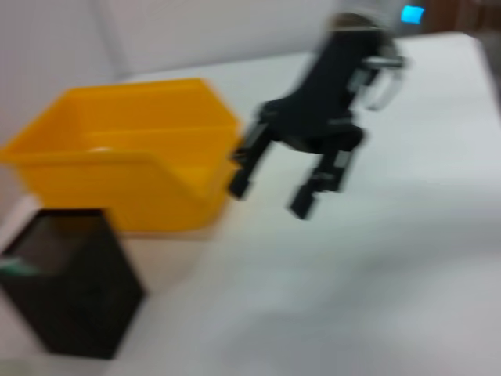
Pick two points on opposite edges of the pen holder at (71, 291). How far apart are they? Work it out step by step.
Real size ≈ 13.3 cm
Edges: (29, 220), (120, 344)
Apparent size = √((120 - 29)² + (344 - 220)²) = 154 px
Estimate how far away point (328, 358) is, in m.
0.364
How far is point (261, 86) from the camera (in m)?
0.746
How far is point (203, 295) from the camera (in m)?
0.442
